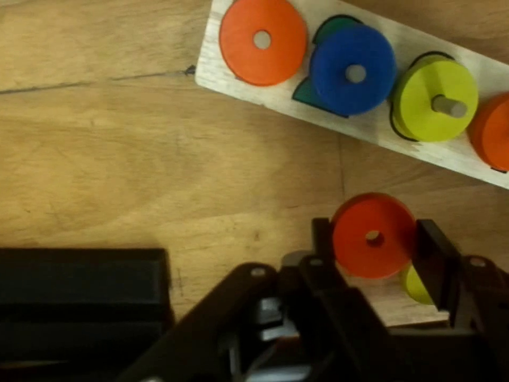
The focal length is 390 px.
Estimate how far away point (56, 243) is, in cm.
21.2
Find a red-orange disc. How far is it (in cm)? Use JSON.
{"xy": [263, 67], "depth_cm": 16.5}
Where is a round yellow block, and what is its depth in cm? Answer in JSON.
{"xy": [437, 77], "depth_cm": 16.9}
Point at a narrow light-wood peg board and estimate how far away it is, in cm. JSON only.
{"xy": [501, 78], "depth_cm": 18.0}
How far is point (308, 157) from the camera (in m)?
0.20
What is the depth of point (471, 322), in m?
0.10
